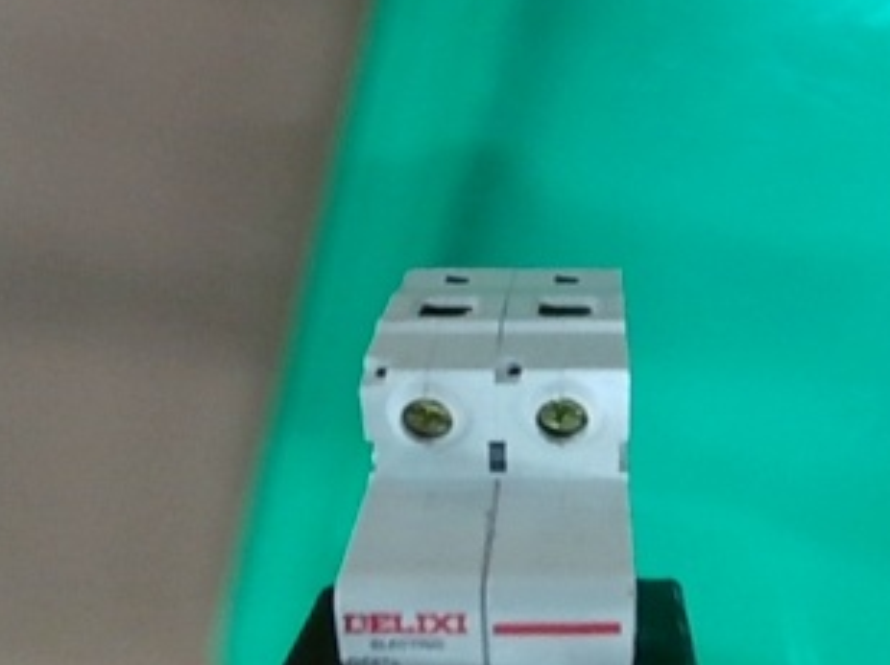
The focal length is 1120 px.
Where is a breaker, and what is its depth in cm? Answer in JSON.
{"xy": [485, 591], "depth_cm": 13.5}
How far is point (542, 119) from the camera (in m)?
0.266
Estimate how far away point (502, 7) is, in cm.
25.2
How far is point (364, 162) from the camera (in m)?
0.243
